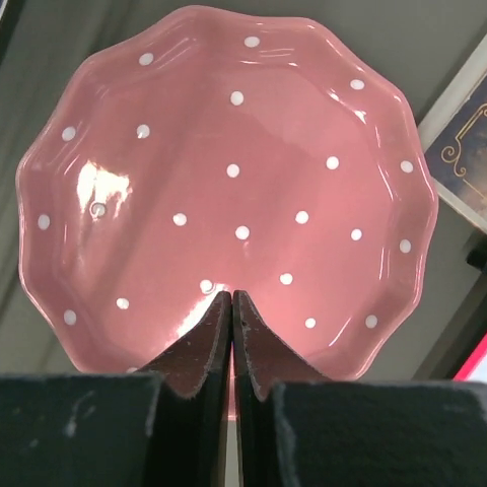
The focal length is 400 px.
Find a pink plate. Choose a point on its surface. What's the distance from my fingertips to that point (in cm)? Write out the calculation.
Where the fingertips would meet: at (232, 300), depth ≈ 14.9 cm
Pink plate: at (223, 151), depth ≈ 19.0 cm
Ahead = object depth - fingertip depth = 19.0 - 14.9 = 4.1 cm
Right of the fingertips ≈ -0.5 cm
Down from the fingertips ≈ -6.5 cm
Straight-line distance = sqrt(ahead^2 + right^2 + down^2) = sqrt(4.1^2 + (-0.5)^2 + (-6.5)^2) = 7.7 cm
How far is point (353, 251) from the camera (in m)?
0.207
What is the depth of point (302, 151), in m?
0.192
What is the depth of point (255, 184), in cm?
19.5
